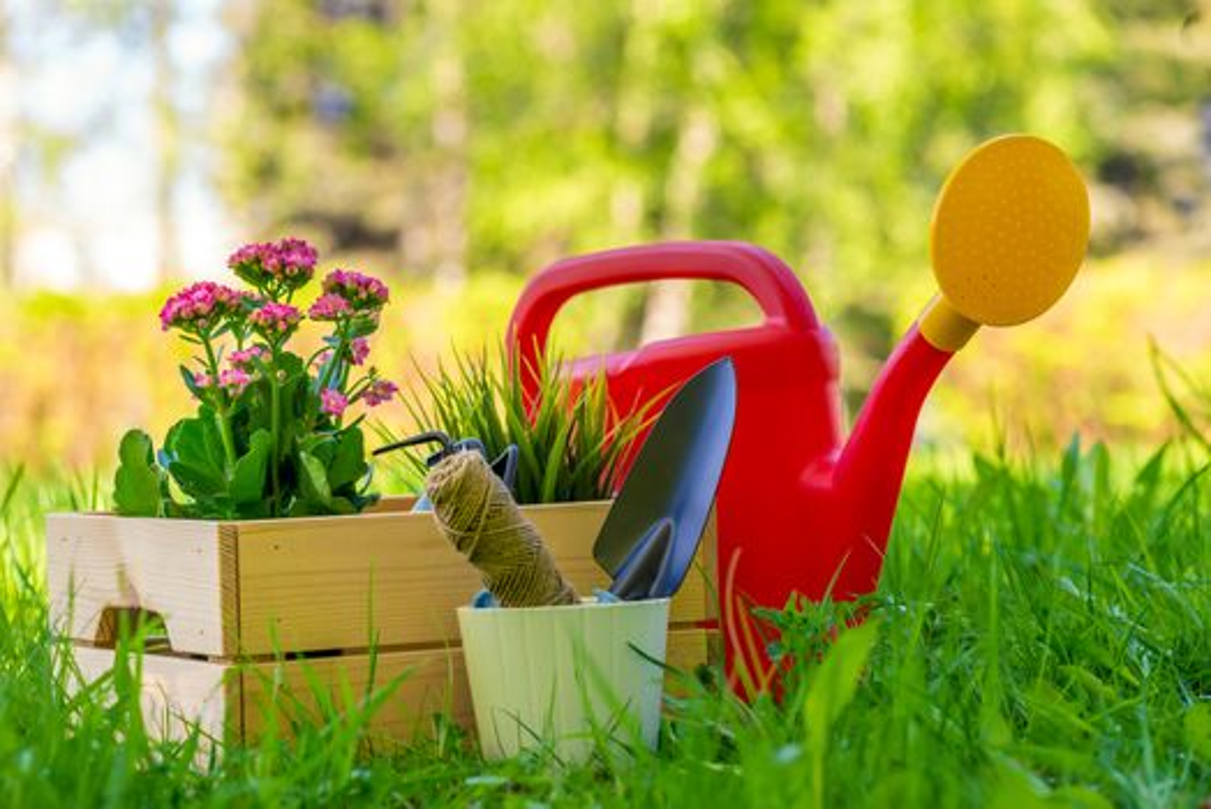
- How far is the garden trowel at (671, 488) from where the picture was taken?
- Roughly 4.9 feet from the viewpoint.
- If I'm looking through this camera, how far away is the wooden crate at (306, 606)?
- Roughly 4.8 feet.
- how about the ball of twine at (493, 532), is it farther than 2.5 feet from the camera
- Yes
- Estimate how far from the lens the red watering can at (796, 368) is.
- The depth is 5.4 feet.
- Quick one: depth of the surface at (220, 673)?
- It's 4.7 feet away.
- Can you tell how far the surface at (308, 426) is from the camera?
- The surface at (308, 426) sits about 4.9 feet away.
